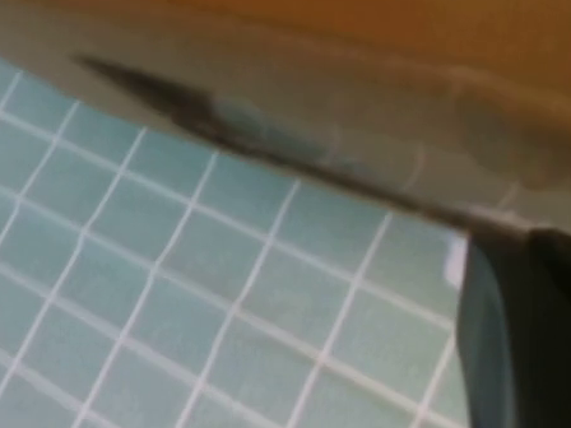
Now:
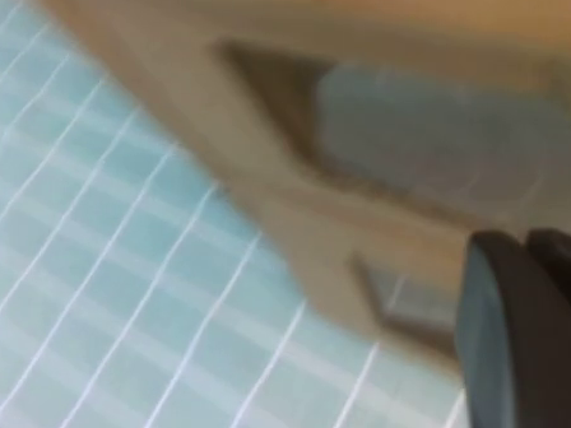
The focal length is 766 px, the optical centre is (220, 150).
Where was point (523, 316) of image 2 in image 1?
on the gripper
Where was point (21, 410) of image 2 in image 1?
out of view
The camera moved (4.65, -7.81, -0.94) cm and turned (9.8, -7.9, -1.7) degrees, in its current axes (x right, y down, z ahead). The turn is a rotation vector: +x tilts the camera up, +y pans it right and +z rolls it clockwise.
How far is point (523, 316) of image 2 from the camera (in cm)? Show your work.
In image 1: it moves with the camera, so can't triangulate
Depth by eye ≈ 8.4 cm
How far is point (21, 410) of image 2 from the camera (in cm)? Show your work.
In image 1: out of view, so can't triangulate
Depth by eye ≈ 48.1 cm
